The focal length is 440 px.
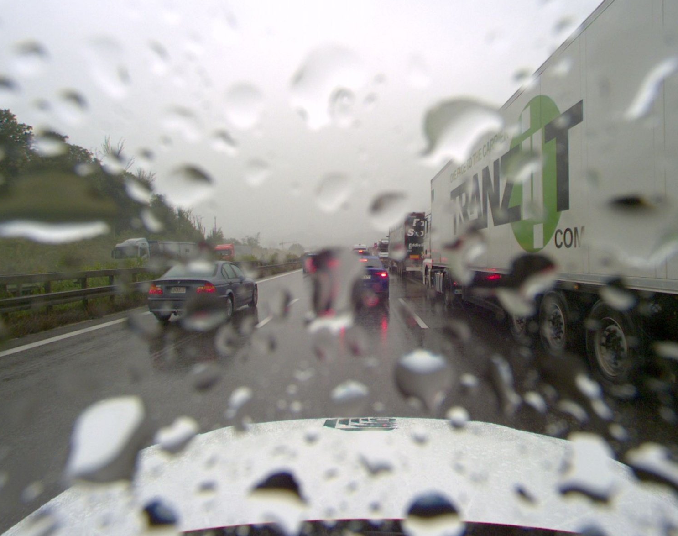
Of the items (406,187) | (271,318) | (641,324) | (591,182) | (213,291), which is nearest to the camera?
(641,324)

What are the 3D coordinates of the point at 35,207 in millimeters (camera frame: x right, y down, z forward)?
(-51634, -10456, 77659)

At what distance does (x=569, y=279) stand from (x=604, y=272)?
1.99 feet

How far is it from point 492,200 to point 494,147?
3.36ft

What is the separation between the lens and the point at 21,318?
1026 centimetres

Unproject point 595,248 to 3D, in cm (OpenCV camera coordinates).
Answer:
(266, -21, 445)

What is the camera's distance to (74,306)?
495 inches

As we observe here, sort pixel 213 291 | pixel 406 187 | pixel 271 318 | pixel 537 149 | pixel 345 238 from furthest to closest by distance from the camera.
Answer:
pixel 406 187
pixel 345 238
pixel 271 318
pixel 213 291
pixel 537 149

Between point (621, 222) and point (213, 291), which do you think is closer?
point (621, 222)

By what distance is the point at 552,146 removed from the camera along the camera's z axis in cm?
550

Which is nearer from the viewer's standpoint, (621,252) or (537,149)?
(621,252)

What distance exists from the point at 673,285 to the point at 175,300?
28.9ft

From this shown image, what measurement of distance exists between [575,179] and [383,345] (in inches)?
376

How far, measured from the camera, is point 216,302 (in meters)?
9.77

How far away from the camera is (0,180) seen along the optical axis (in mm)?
70973

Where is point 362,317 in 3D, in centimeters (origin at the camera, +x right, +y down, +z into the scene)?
(81, 151, 1385)

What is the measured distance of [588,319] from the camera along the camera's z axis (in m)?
4.53

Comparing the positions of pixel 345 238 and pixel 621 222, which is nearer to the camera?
pixel 621 222

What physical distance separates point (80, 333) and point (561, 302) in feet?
29.3

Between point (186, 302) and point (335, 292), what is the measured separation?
5.37 metres

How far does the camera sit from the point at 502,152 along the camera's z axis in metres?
7.41

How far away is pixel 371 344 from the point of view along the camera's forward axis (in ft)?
45.2

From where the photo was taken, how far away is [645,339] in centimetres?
384
